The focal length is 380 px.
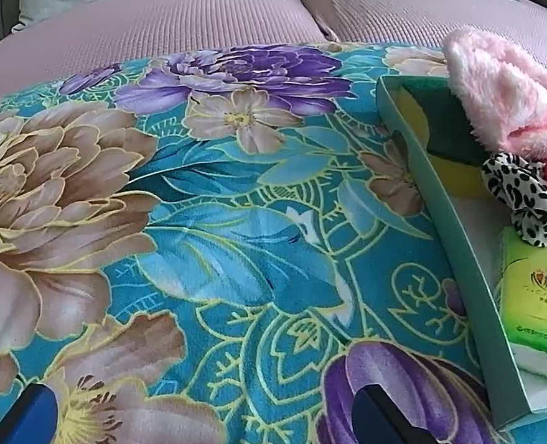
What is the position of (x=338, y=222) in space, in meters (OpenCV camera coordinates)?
(0.035, 0.000, 0.203)

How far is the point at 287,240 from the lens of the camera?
0.640ft

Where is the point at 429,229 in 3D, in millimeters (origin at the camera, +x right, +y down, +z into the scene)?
(86, 2, 200)

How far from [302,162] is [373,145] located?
0.053m

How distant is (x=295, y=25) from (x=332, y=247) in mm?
391

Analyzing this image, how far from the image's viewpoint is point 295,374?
150mm

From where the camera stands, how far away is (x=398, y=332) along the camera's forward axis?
160 mm

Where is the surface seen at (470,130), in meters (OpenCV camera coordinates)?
(0.122, -0.059, 0.209)

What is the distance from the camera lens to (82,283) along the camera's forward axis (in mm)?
182

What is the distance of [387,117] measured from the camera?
9.89 inches

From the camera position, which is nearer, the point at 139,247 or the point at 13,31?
the point at 139,247

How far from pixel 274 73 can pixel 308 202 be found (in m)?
0.165

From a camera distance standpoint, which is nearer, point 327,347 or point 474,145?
point 327,347

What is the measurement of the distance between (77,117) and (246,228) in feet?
0.696

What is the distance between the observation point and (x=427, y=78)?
0.832ft

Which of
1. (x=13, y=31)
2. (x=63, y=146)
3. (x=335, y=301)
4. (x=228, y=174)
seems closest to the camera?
(x=335, y=301)

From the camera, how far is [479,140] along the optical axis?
0.589 ft

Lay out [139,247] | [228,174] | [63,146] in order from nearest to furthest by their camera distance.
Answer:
[139,247] → [228,174] → [63,146]

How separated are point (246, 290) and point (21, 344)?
0.122 m

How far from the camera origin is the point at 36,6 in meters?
0.634

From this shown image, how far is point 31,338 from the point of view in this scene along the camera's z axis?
0.532ft

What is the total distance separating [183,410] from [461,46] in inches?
8.80

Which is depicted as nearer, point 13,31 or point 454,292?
point 454,292
